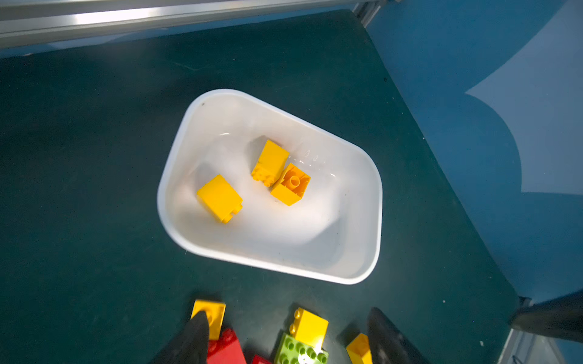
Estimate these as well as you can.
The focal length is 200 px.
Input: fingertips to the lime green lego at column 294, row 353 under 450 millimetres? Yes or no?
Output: yes
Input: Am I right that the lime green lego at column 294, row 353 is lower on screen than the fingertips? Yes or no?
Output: yes
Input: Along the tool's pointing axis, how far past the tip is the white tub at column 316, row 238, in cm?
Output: around 16.7 centimetres
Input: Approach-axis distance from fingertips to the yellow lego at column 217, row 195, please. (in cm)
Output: around 13.2 centimetres
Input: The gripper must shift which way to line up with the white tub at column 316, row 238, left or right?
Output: right
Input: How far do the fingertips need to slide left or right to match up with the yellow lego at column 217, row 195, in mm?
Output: left by 72 millimetres
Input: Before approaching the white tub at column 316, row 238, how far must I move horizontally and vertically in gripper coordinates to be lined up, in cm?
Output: right by 4.2 centimetres, down by 8.9 centimetres
